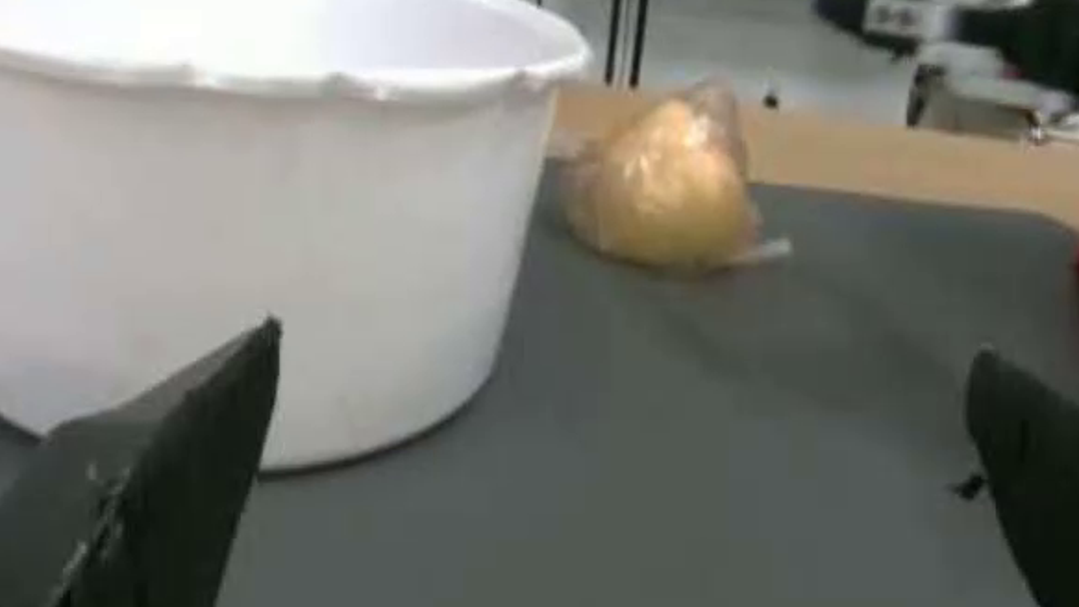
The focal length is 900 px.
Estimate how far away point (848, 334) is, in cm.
46.5
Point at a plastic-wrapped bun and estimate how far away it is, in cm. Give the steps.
Pixel: (654, 193)
Edges: (565, 206), (744, 167)
Apparent size = √((744 − 565)² + (206 − 167)²) = 183 px
Physical size ≈ 9.0 cm
Distance = focal length × physical size ÷ apparent size = 900 × 9.0 ÷ 183 = 44.3 cm
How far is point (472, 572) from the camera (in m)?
0.272
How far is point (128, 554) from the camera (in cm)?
9.0
